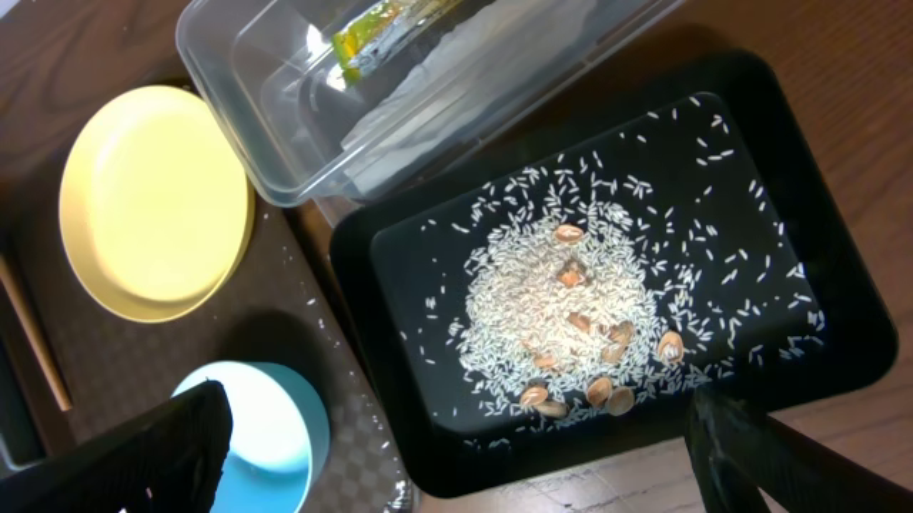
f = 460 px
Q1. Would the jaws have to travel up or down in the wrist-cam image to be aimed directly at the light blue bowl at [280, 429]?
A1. Down, in the camera frame.

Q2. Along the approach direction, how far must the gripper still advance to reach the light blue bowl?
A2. 7.4 inches in the pointing direction.

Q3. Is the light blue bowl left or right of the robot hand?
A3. left

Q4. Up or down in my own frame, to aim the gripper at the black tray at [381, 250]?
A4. It's down.

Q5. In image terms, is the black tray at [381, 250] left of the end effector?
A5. Yes

